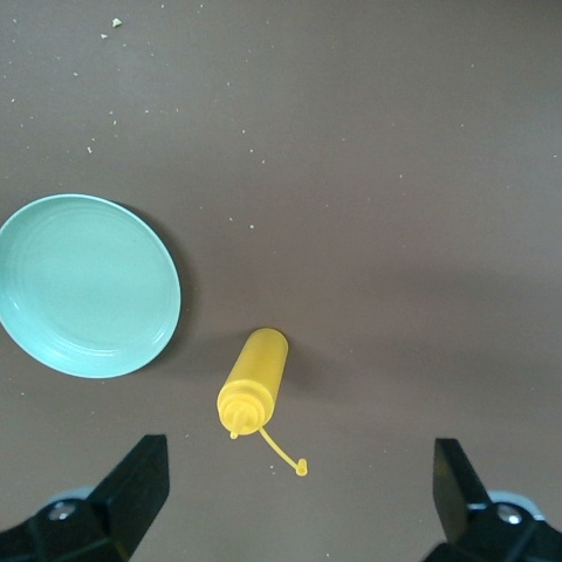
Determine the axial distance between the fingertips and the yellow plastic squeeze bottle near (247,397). 19.8 cm.
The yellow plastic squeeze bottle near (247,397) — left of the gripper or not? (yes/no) Yes.
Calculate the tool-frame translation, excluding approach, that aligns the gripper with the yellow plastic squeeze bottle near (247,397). 5.8 cm to the left, 5.6 cm down.
